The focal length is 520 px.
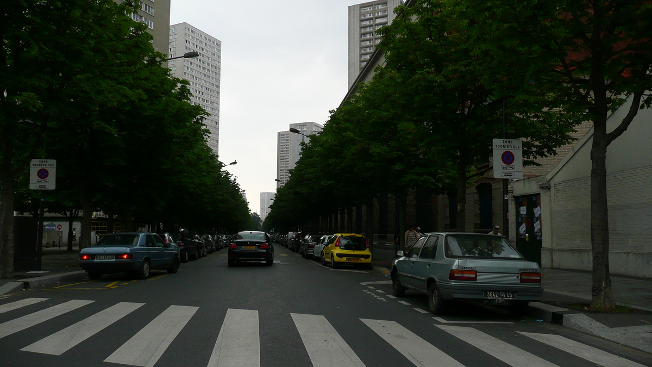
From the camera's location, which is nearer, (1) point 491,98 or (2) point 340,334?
(2) point 340,334

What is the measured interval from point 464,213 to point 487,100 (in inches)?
135

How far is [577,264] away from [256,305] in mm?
13659

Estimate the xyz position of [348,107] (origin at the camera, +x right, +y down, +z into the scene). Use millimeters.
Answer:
(1150, -3851, 26484)

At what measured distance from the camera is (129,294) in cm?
1161

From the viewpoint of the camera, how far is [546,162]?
2703cm

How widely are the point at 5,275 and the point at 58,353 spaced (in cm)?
937

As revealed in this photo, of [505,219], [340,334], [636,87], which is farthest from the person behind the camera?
[505,219]

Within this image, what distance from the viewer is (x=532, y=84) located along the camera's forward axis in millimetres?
10742

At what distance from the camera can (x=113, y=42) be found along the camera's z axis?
570 inches

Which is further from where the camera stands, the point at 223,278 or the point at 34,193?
the point at 34,193

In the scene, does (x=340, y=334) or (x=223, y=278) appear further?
(x=223, y=278)

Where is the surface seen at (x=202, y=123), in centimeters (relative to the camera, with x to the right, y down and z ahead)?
(-700, -340, 2955)

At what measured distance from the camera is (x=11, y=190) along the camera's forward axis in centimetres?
1446

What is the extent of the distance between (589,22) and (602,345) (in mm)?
5546

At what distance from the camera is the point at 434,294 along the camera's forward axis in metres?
9.45

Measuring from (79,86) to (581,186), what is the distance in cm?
1691

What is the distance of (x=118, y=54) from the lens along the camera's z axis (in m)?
15.7

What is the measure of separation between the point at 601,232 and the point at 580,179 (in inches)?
423

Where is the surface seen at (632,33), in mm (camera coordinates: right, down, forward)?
(5351, -2607, 9062)

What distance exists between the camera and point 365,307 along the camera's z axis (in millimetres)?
10094

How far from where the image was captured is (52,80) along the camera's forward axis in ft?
43.0

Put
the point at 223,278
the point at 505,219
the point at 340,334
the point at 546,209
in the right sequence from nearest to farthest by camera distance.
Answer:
the point at 340,334 → the point at 505,219 → the point at 223,278 → the point at 546,209
